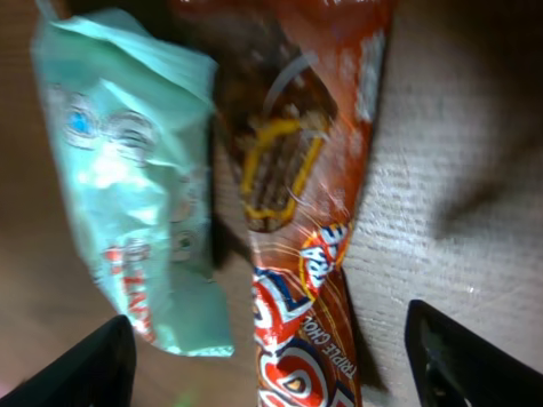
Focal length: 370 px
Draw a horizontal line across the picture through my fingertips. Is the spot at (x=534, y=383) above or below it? Below.
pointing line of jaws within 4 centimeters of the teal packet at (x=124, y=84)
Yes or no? No.
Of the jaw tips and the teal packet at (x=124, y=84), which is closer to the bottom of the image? The jaw tips.
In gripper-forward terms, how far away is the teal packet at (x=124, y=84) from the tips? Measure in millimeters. 13
